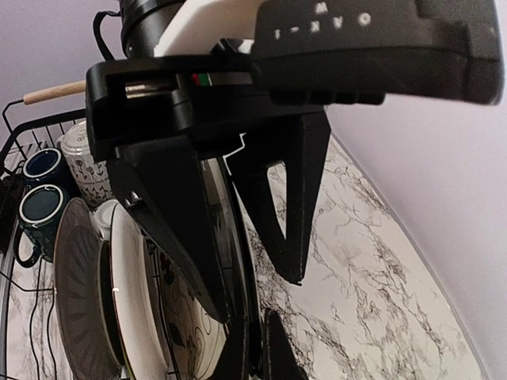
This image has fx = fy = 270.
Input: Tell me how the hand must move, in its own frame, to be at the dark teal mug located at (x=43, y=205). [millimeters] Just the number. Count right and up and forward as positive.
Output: -269, -60, 192
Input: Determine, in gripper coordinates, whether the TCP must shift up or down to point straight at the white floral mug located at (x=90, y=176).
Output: down
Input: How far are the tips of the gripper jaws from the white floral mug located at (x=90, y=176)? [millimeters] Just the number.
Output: 357
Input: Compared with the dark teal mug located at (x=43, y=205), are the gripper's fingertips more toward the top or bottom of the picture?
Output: Bottom
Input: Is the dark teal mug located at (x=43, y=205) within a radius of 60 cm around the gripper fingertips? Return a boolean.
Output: True
